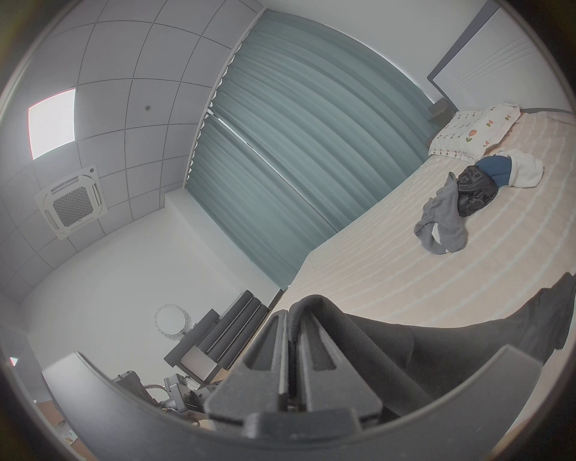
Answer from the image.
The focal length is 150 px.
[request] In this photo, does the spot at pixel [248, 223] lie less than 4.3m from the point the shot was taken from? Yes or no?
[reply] Yes.
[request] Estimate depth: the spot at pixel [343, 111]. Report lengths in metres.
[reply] About 1.219m.
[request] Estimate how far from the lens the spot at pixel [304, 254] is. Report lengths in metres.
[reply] About 2.194m.
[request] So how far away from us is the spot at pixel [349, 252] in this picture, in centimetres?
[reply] About 93.3cm.
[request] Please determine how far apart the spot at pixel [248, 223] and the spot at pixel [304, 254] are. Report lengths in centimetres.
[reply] About 99.9cm.
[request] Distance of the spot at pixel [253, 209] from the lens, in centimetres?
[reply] About 223.5cm.
